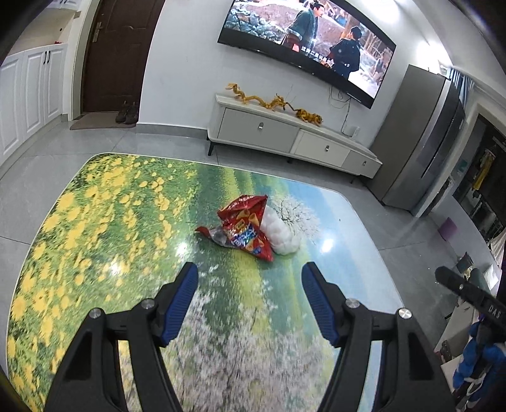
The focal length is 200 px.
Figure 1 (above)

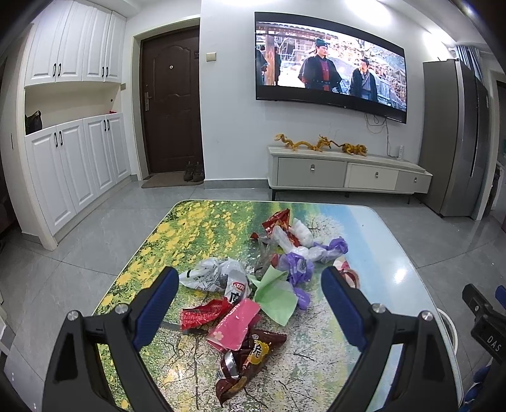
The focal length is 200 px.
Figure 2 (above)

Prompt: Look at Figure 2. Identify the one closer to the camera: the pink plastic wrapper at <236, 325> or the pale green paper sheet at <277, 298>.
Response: The pink plastic wrapper

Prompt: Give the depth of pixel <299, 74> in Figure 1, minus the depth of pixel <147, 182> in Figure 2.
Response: -0.84 meters

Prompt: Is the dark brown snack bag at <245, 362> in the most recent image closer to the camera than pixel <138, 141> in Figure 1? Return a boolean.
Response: True

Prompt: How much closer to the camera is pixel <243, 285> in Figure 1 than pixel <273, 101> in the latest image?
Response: 1.24 meters

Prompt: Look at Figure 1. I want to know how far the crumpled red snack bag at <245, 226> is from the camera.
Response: 0.23 meters

